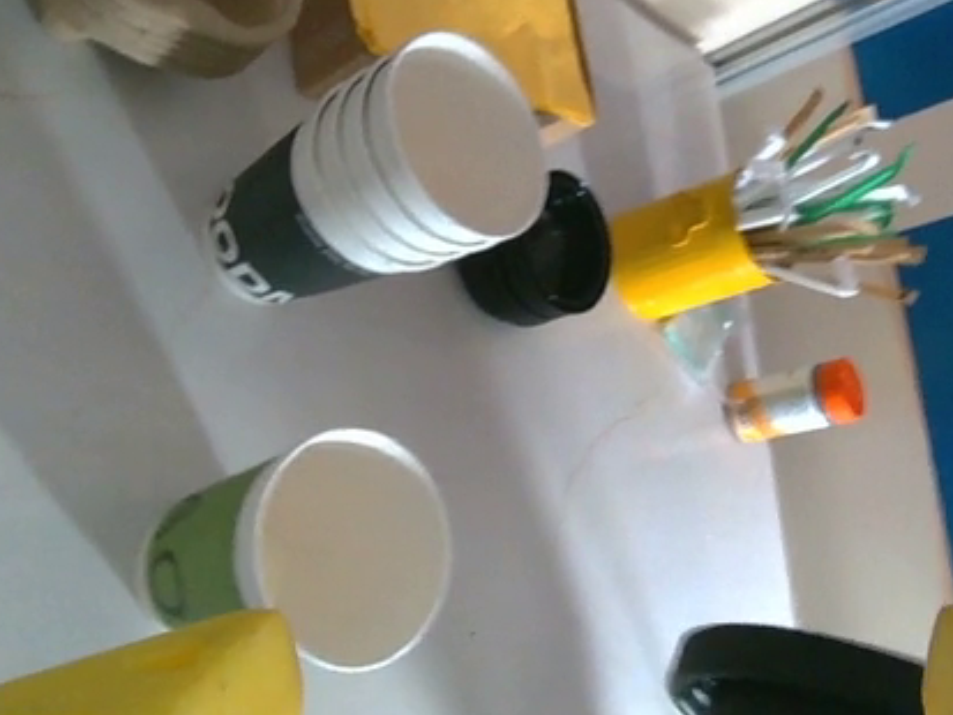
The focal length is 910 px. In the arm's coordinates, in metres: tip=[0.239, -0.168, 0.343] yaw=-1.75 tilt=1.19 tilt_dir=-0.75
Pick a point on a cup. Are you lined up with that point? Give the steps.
Cup: at (326, 536)
Going straight down, the gripper lands: left of the image
Gap right in the image ≈ 0.125 m
Gap up in the image ≈ 0.064 m
Image right, in the arm's axes = (cos(yaw), sin(yaw)) = (cos(-1.75), sin(-1.75)) = (-0.178, -0.984)
Image up, in the arm's axes = (-sin(yaw), cos(yaw)) = (0.984, -0.178)
Move = gap right · image right + gap up · image up = 0.125 · (-0.178, -0.984) + 0.064 · (0.984, -0.178) = (0.041, -0.134) m
New position = tip + move = (0.239, -0.168) + (0.041, -0.134) = (0.280, -0.302) m
Distance to move = √(0.041² + (-0.134)²) = 0.140 m
Lined up (within 0.02 m)? 0.140 ≥ 0.02, so no
